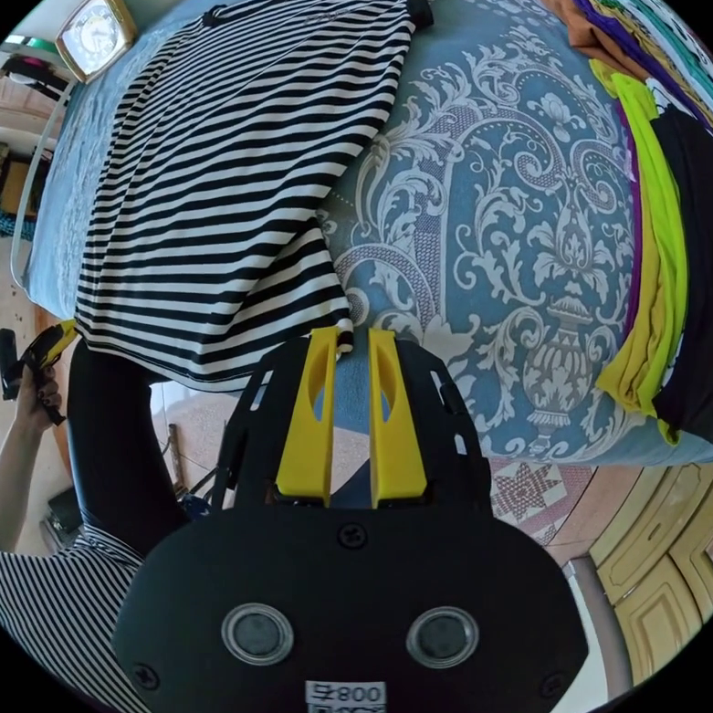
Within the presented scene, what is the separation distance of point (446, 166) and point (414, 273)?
0.402 ft

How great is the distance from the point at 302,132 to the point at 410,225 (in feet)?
0.58

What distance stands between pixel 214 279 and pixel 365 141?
0.24 metres

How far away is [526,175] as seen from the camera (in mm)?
193

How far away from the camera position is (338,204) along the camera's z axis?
241mm

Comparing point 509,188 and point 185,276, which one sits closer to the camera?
point 509,188

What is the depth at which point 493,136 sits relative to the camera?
0.623 ft

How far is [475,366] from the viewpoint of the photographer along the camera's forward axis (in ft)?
0.77

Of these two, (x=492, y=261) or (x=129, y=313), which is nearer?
(x=492, y=261)

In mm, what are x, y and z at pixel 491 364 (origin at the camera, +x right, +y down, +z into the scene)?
(133, 9, 232)

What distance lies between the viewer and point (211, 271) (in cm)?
27.6

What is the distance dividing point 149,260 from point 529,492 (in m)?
1.53

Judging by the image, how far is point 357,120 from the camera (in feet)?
0.67

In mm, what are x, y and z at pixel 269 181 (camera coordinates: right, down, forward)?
(-101, -201, 244)

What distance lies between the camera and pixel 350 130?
0.682 ft

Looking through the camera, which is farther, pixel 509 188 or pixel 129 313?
pixel 129 313

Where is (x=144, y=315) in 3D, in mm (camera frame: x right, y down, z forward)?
(-329, -58, 313)

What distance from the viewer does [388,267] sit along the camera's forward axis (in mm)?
240

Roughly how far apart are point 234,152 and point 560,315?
43.2cm

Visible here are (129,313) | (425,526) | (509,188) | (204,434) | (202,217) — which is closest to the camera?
(425,526)

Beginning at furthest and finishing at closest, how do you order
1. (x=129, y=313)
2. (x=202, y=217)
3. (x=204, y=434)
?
1. (x=204, y=434)
2. (x=129, y=313)
3. (x=202, y=217)

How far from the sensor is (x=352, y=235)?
24.2 cm

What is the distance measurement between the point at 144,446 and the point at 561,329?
724mm
